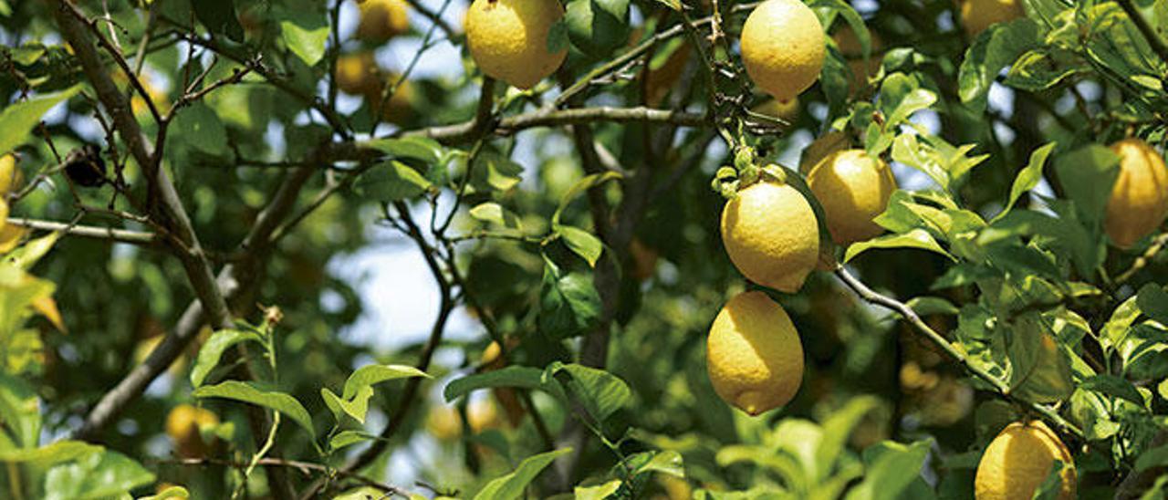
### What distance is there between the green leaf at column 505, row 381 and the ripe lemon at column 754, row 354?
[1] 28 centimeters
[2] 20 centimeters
[2]

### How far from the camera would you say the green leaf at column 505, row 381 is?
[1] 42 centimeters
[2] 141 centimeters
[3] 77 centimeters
[2]

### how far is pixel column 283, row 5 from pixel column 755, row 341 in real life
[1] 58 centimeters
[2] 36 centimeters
[1]

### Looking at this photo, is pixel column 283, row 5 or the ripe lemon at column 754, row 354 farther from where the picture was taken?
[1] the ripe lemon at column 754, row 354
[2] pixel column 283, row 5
[2]

